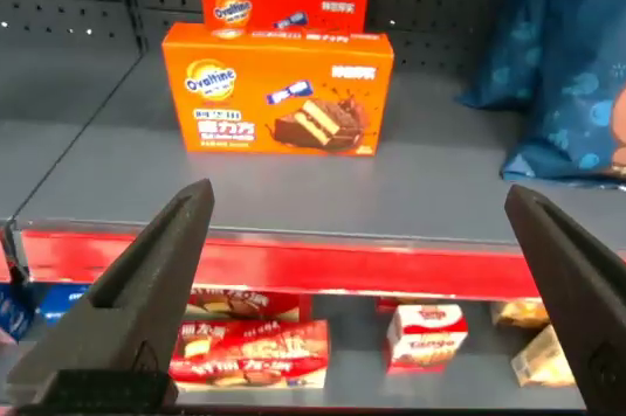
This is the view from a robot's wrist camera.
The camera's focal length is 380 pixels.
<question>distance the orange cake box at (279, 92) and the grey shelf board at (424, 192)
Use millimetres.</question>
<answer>I'd say 154 millimetres.</answer>
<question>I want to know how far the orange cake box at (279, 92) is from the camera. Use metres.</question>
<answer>0.324 metres from the camera.</answer>
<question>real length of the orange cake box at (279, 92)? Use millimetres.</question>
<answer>I'd put the orange cake box at (279, 92) at 181 millimetres.</answer>
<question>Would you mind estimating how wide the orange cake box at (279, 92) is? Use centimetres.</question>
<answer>Around 10.4 centimetres, I'd say.</answer>
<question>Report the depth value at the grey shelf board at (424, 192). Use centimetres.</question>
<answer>Approximately 34.2 centimetres.</answer>
